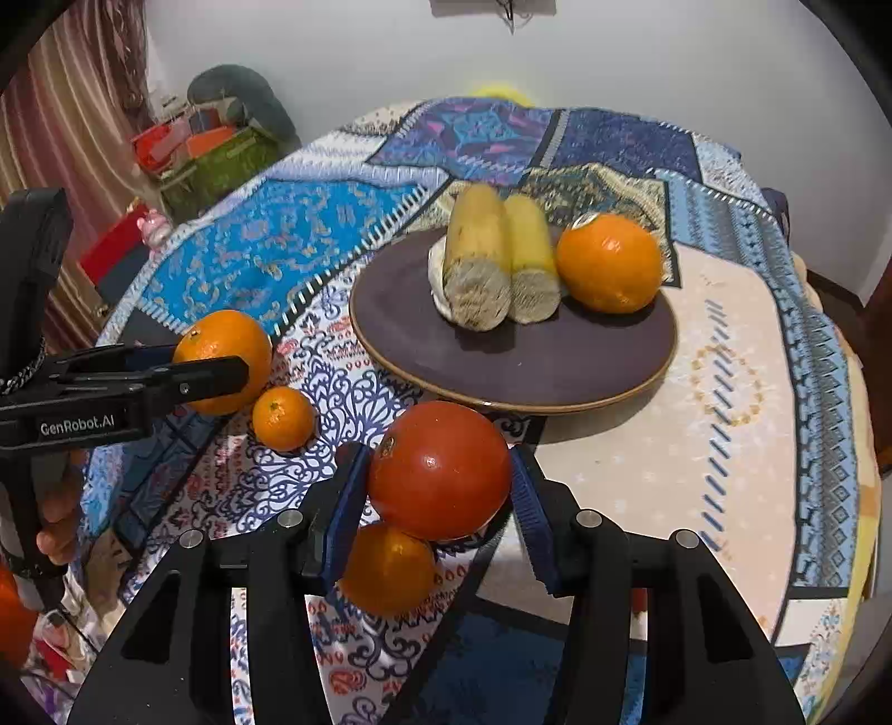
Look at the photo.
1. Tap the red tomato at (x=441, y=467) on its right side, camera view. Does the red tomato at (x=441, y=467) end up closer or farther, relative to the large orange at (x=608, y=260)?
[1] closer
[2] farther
2
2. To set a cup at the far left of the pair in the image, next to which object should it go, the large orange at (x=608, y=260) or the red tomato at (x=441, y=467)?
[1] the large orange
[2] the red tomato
2
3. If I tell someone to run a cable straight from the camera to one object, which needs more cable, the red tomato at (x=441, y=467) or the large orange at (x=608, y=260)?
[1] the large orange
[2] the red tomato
1
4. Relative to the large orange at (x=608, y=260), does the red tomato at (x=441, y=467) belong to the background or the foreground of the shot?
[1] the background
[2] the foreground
2
